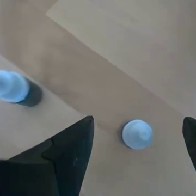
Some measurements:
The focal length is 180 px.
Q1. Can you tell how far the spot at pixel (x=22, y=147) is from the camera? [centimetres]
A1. 14.0 centimetres.

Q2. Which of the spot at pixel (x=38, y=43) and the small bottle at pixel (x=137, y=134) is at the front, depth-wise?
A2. The small bottle at pixel (x=137, y=134).

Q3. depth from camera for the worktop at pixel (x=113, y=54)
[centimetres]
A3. 15.1 centimetres.

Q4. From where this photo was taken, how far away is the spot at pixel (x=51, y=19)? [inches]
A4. 6.2 inches.

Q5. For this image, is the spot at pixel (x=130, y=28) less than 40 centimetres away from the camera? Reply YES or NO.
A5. YES.

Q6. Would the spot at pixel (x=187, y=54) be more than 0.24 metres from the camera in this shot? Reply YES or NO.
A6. NO.

